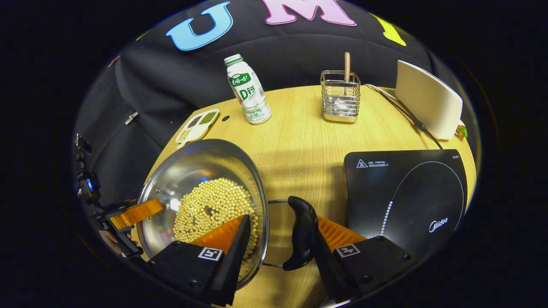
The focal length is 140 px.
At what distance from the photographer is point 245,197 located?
18.3 cm

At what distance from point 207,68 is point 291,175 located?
61.0 cm

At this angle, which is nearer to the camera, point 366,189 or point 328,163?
point 366,189

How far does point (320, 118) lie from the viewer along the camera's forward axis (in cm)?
28.2

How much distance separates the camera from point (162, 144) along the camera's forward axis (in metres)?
0.636

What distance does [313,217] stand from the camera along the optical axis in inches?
4.49

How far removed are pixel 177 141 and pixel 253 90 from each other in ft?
1.097

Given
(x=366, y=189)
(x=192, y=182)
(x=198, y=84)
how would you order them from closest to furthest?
(x=366, y=189) → (x=192, y=182) → (x=198, y=84)

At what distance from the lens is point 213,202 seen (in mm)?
194

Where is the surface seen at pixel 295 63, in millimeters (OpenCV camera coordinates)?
(87, -440, 430)

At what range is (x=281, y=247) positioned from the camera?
14.1 cm

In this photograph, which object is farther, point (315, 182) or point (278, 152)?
point (278, 152)

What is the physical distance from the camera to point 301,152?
23.6 cm

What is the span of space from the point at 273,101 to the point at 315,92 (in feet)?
0.451

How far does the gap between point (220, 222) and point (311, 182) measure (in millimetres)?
152

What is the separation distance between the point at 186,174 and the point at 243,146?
0.448 feet

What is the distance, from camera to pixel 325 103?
240mm

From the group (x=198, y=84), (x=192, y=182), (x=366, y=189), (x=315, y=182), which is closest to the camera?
(x=366, y=189)

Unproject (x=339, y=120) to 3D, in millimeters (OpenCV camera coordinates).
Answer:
(135, -86, 250)

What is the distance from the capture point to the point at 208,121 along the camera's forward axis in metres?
0.395

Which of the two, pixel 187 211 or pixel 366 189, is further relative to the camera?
pixel 187 211

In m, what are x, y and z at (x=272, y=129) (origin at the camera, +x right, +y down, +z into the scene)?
(-0.004, -0.072, 0.302)

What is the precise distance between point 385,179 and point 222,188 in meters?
0.227
